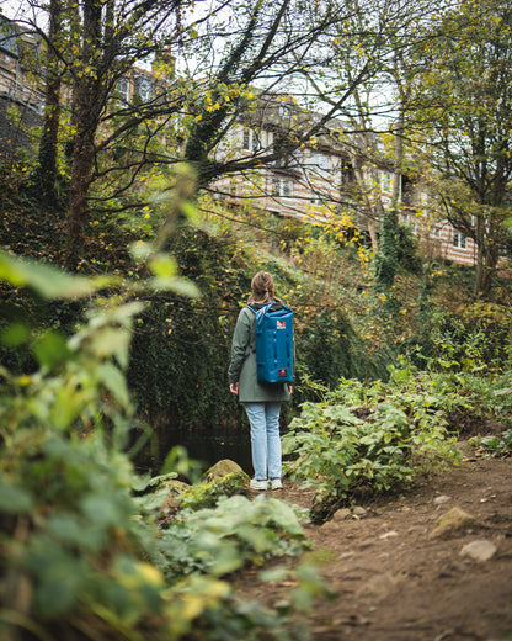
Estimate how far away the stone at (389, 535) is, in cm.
303.7
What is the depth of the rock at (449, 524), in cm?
282.5
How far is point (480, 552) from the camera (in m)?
2.38
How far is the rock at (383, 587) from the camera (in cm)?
212.1
